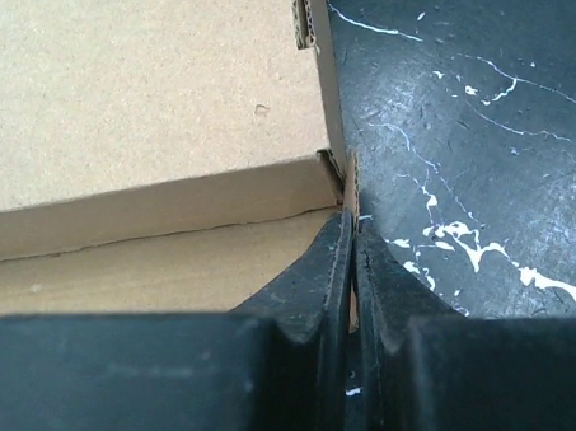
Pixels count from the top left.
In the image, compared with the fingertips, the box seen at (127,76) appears higher.
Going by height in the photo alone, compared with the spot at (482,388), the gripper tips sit higher.
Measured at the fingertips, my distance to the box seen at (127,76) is 8 centimetres.
